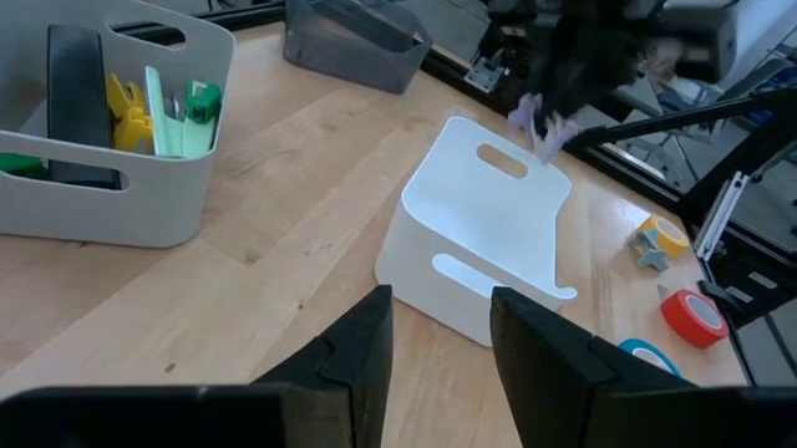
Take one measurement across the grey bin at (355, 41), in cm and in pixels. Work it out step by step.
Actual span ≈ 18.2 cm
Edges: (287, 19), (422, 57)
Span in the image = sqrt((422 - 287)^2 + (57 - 19)^2) = 140 px
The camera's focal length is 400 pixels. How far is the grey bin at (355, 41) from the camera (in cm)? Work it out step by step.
Depth = focal length * actual span / span in the image = 400 * 18.2 / 140 = 52.0 cm
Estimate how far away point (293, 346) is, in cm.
25.6
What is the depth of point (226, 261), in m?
0.281
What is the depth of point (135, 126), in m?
0.281
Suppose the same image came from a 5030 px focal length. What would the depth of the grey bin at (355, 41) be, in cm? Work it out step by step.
Depth = focal length * actual span / span in the image = 5030 * 18.2 / 140 = 653.9 cm
